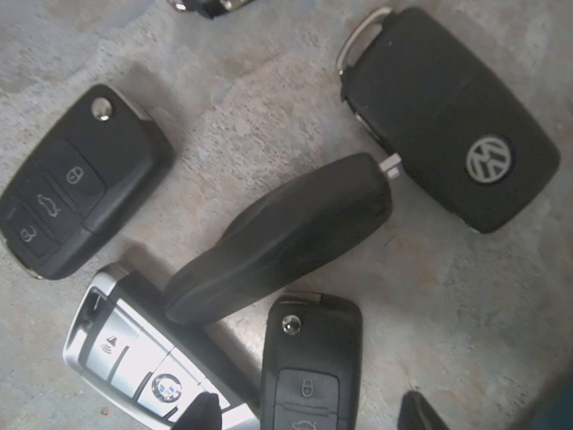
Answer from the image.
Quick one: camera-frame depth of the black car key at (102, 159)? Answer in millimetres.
111
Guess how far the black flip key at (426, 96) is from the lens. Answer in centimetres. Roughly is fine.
10
